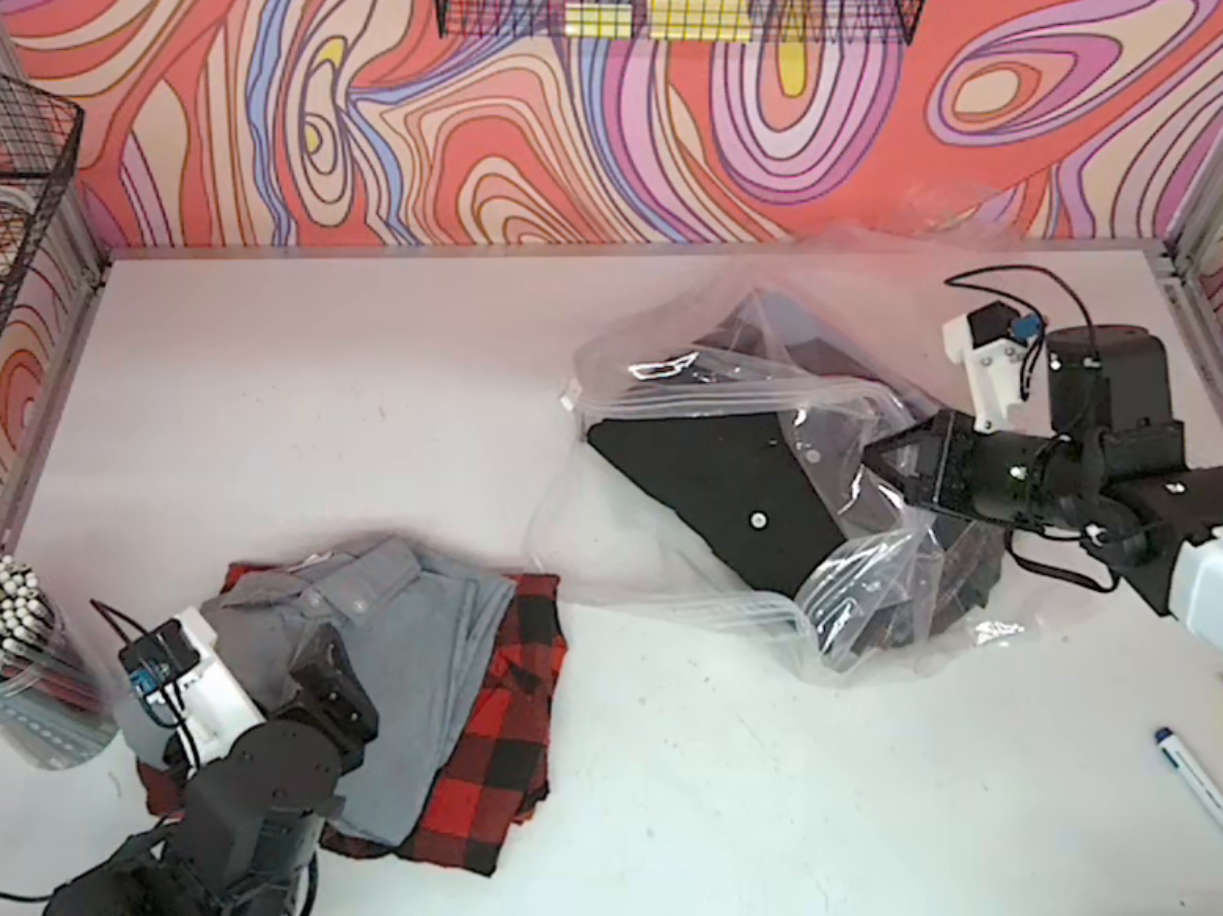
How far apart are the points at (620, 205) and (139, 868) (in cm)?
81.5
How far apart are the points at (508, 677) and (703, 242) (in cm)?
56.4
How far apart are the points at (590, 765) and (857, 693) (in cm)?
21.9
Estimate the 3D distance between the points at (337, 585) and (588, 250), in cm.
54.0
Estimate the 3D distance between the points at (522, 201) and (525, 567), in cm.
44.5
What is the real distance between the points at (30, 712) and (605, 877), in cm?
42.5
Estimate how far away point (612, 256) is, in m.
1.27
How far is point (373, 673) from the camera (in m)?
0.85
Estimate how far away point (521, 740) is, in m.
0.86
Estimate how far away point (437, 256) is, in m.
1.27
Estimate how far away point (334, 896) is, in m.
0.84
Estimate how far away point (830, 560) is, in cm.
77.8
